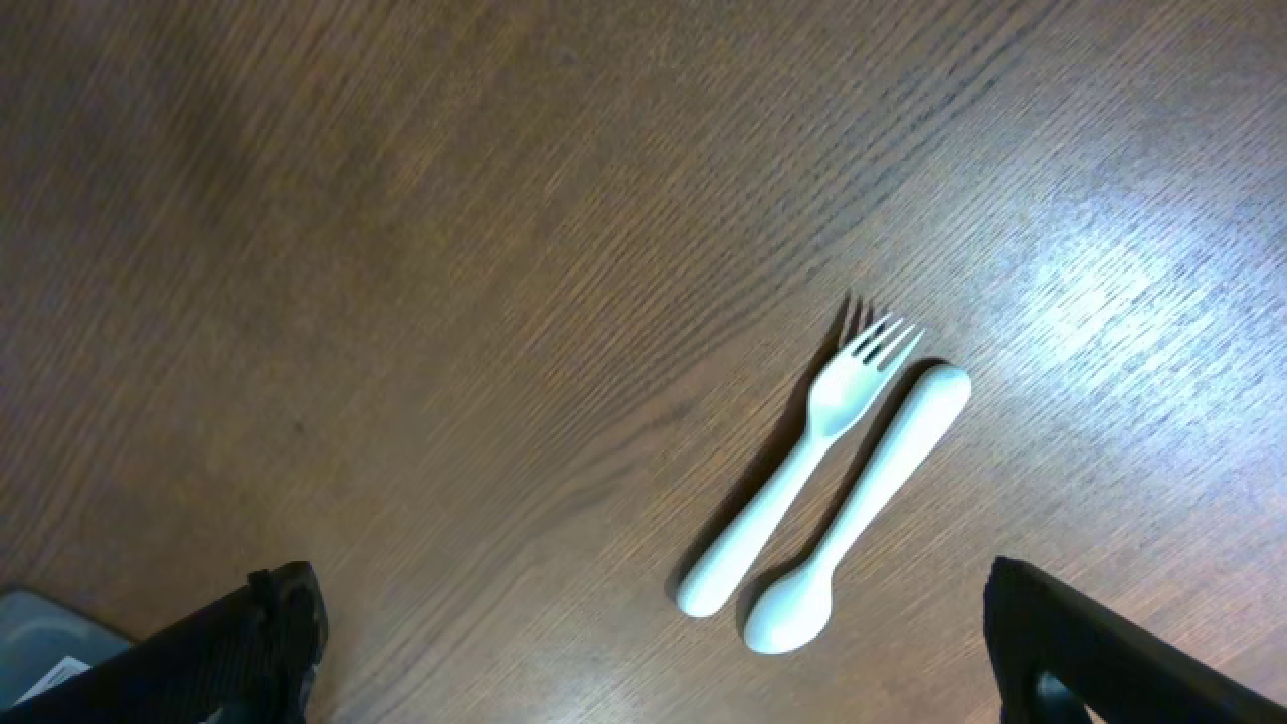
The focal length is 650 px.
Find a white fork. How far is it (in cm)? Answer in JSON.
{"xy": [851, 381], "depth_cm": 25.4}
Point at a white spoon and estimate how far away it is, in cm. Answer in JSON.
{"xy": [793, 606], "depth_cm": 29.0}
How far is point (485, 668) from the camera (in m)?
0.31
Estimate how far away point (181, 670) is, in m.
0.07
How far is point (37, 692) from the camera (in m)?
0.27
